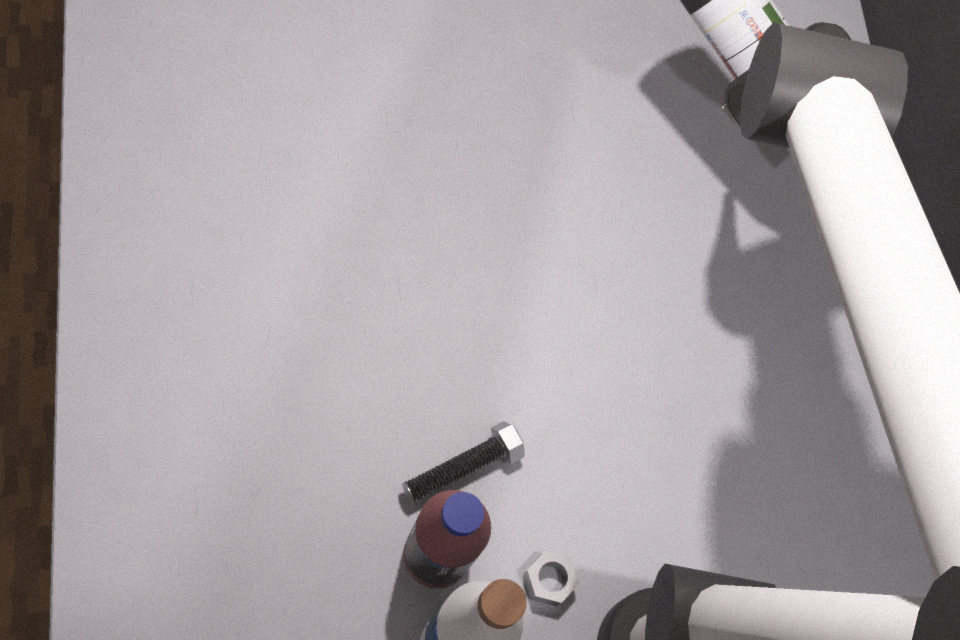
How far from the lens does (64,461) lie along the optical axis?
3.478 feet

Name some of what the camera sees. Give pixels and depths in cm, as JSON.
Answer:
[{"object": "bolt", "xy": [468, 462], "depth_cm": 109.0}, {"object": "nut", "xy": [565, 572], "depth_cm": 107.5}]

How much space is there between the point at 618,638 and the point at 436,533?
19.5cm

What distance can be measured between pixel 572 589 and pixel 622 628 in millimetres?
52

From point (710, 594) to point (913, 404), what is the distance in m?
0.332

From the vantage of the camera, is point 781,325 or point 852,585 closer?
point 852,585

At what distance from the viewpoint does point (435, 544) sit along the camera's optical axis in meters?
0.960

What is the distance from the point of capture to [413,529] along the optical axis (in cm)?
100.5

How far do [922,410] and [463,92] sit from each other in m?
0.747

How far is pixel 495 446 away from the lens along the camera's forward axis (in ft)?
3.598

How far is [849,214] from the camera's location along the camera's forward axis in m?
0.680

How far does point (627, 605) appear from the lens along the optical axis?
1.053m

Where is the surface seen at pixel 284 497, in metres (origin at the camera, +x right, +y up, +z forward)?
(-0.163, -0.148, 1.077)

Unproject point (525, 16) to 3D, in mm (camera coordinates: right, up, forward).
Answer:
(45, 302, 1288)

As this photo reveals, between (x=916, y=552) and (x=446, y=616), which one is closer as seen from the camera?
(x=446, y=616)

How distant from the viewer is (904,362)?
1.970 feet

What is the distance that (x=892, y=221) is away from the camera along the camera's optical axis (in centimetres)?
66.2
